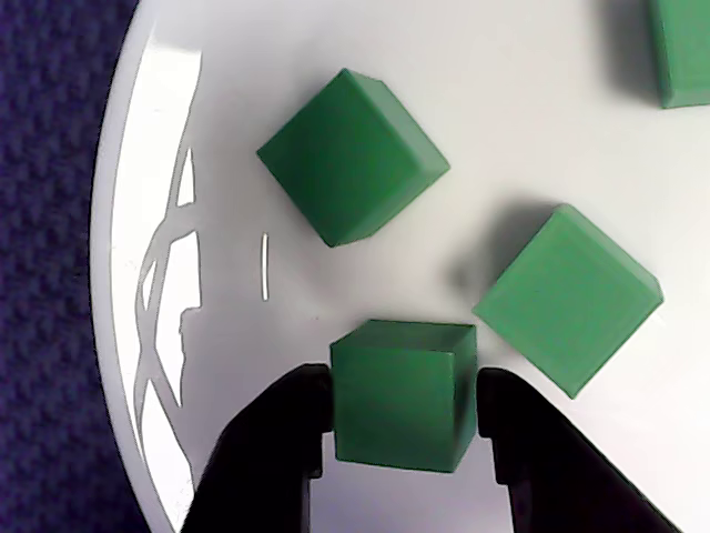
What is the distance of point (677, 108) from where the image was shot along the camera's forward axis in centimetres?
9.2

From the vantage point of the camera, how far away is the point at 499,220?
0.340 ft

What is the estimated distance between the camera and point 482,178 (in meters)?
0.10

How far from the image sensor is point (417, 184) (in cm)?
9.3

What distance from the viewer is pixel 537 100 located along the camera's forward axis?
9.9 cm

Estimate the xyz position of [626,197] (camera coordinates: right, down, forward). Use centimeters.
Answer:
(3.9, -1.1, 9.7)

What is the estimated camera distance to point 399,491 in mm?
111

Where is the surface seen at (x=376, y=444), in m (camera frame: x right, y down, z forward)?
(-0.004, 0.030, 0.097)

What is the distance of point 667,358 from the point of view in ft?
0.32

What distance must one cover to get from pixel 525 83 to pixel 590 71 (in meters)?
0.01

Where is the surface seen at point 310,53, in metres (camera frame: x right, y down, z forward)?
(-0.017, -0.040, 0.111)

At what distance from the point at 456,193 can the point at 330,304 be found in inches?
1.23

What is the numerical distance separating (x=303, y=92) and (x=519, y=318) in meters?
0.06

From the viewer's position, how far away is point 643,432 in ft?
0.32

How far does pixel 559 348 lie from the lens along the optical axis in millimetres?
89

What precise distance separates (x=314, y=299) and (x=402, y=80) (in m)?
0.04

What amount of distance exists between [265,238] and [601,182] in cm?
6.3
